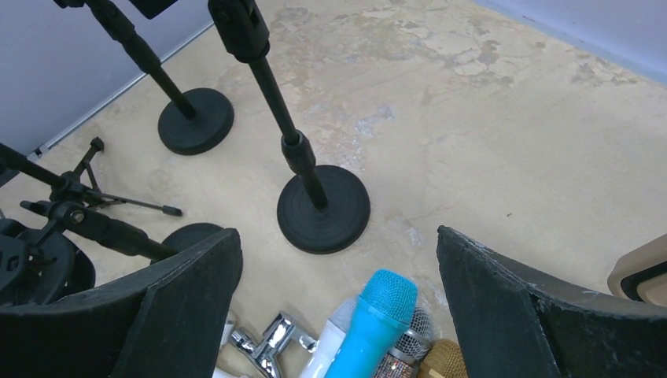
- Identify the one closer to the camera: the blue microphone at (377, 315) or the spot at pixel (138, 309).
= spot at pixel (138, 309)
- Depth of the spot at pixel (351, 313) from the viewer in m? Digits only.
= 0.314
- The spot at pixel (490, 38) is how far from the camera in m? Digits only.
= 0.491
